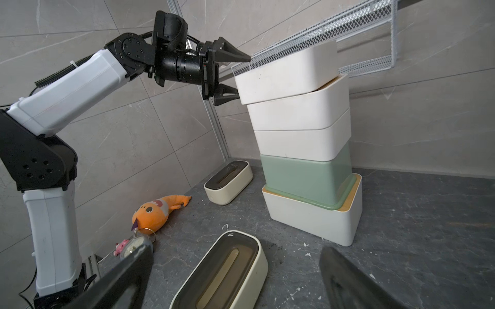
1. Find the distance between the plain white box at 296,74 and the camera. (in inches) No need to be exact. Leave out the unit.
11
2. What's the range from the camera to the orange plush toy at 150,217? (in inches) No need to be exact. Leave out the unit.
23
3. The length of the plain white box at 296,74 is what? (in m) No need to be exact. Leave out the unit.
0.19
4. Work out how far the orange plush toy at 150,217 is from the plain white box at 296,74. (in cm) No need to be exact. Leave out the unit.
59
